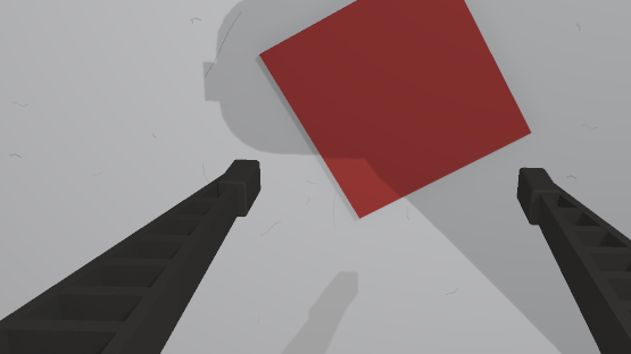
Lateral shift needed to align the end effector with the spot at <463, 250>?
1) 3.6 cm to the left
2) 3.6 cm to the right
2
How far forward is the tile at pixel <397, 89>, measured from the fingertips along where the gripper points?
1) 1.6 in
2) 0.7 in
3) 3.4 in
3
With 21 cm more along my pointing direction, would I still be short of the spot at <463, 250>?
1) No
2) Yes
1
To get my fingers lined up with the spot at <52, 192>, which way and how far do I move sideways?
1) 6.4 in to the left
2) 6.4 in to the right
1
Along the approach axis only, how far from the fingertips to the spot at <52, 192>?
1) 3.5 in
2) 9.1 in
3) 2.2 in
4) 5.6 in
1
